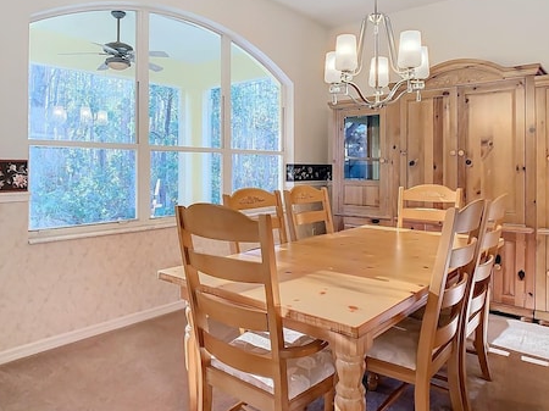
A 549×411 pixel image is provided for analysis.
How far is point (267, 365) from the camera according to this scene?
4.37 ft

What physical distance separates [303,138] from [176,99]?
1581mm

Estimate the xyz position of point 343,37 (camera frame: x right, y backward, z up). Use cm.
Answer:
(35, -203, 86)

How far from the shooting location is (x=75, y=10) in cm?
271

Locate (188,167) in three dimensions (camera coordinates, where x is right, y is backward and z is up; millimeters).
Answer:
(-747, -3533, 334)

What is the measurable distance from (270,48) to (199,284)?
313 centimetres

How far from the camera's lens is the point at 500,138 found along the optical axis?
10.5 feet

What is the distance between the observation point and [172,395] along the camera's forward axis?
83.8 inches

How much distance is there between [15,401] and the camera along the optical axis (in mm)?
2072

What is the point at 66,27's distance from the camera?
2730 mm

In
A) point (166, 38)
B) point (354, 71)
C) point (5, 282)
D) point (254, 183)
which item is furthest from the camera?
point (254, 183)

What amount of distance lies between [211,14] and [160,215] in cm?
177

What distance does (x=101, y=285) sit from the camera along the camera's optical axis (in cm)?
291

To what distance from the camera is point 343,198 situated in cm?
411

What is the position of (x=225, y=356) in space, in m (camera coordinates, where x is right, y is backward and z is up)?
(-0.17, -1.45, -0.52)

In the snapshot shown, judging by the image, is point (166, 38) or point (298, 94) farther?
point (298, 94)

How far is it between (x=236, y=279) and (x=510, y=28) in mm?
3677

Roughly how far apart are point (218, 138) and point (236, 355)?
2595 mm

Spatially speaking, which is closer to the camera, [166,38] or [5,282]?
[5,282]

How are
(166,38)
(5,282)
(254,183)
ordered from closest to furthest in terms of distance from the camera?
(5,282)
(166,38)
(254,183)

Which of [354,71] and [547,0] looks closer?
[354,71]

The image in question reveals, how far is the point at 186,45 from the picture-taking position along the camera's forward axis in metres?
3.48

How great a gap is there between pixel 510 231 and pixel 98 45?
11.1 feet
